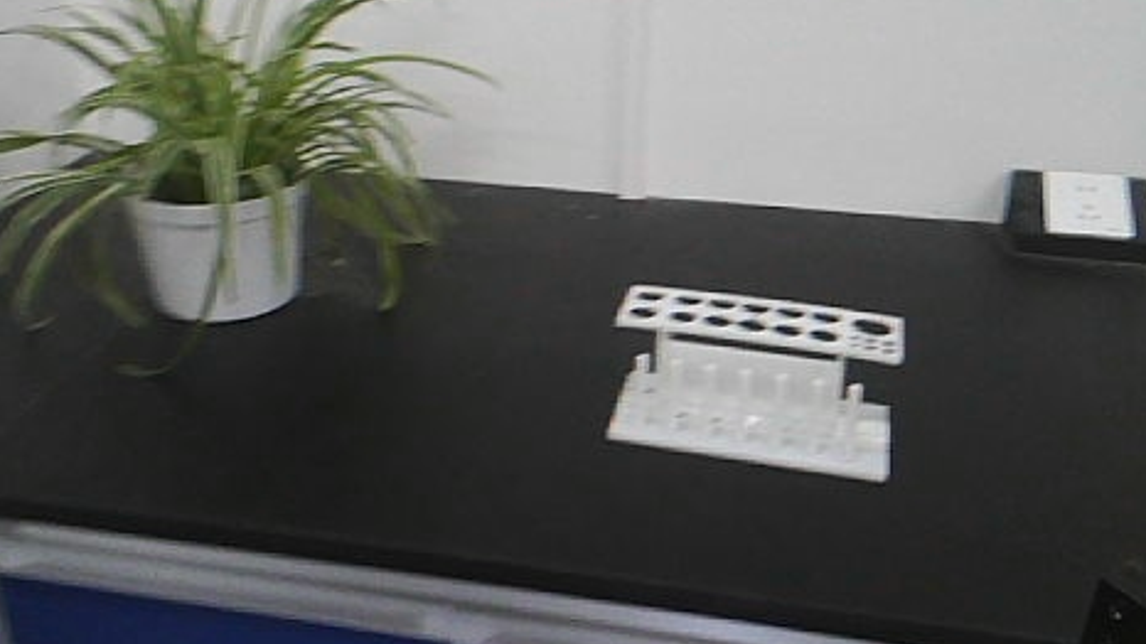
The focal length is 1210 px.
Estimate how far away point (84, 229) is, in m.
1.131
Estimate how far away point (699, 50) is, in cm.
138.9
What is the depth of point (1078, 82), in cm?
133.2
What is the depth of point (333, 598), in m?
0.911
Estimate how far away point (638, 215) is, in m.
1.445
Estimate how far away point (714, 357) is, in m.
0.969
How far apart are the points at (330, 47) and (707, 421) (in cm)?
76.2
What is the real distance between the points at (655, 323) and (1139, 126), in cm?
71.0
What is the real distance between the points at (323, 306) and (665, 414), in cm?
40.3
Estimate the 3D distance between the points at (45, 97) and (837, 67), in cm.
99.0
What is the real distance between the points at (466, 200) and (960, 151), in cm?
58.6
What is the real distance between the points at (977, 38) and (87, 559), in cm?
104.8
